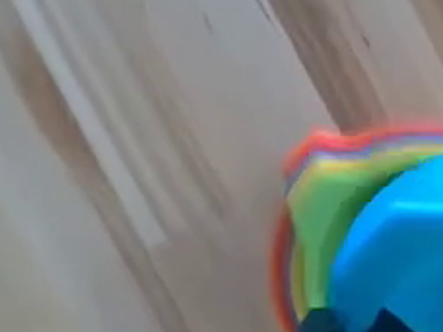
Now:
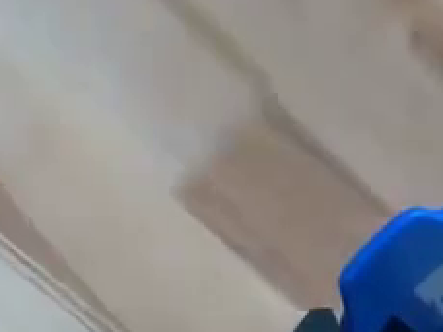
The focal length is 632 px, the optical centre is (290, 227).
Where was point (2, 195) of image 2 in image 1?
out of view
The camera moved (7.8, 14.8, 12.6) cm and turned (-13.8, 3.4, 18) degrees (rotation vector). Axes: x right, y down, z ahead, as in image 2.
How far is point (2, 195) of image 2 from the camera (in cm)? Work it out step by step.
Match in image 1: out of view, so can't triangulate
Depth by eye ≈ 18.0 cm
